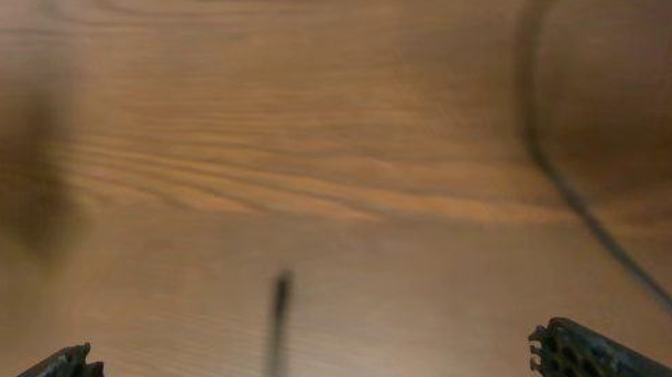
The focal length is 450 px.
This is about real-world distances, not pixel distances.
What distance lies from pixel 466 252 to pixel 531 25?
17.6 centimetres

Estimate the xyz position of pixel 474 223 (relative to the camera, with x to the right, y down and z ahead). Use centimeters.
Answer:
(9.6, 2.4, 32.0)

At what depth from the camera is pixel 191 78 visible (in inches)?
16.92

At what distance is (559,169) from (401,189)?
0.346 ft

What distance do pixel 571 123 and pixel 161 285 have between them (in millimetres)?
344

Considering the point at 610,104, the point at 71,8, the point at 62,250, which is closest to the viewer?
the point at 610,104

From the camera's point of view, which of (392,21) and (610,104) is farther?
(392,21)

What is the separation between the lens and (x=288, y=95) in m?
0.392

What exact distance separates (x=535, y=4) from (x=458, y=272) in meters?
0.209

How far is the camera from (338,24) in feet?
1.304

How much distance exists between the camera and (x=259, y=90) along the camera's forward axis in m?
0.403

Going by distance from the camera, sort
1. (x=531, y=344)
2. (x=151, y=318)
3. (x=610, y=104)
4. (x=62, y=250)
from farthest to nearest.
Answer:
(x=62, y=250) > (x=151, y=318) > (x=610, y=104) > (x=531, y=344)

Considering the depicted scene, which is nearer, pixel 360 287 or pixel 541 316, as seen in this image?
pixel 541 316

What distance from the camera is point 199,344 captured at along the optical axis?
0.354 m

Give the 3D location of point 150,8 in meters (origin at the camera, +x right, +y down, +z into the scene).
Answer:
(-0.200, -0.193, 0.472)

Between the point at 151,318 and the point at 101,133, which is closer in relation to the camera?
the point at 151,318

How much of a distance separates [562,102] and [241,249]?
26.2 cm

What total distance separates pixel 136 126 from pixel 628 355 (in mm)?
445

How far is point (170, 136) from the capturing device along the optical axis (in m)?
0.418

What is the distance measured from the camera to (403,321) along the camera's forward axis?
315 millimetres

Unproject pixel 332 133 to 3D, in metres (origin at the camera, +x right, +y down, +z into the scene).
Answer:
(-0.004, -0.045, 0.370)

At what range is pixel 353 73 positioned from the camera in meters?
0.380

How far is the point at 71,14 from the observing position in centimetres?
50.9
